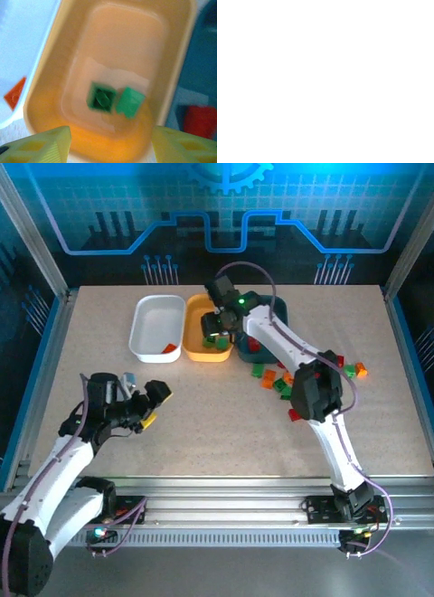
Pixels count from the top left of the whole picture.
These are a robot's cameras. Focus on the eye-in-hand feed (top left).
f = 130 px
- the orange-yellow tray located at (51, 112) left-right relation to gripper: Left
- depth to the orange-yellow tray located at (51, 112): 20.1 cm
